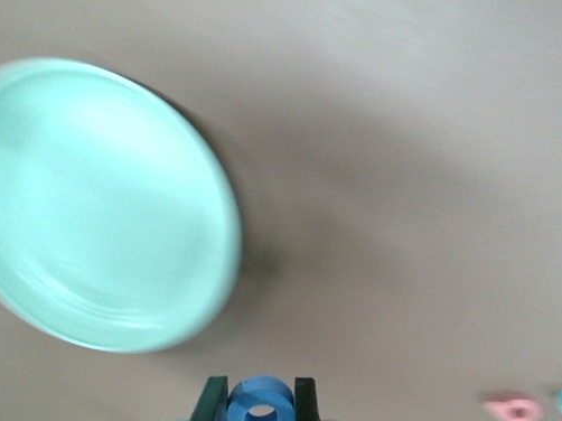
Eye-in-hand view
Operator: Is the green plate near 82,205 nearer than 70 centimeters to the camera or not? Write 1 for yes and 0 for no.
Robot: 1
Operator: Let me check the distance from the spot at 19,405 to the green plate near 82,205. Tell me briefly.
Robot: Looks like 22.2 centimeters.
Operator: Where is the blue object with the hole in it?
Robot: It is between the two dark gripper fingers.
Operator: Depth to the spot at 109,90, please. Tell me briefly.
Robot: 26.7 centimeters from the camera.
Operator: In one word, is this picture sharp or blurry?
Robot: Blurry
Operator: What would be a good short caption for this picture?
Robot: Gripper holding a blue piece near a mint plate
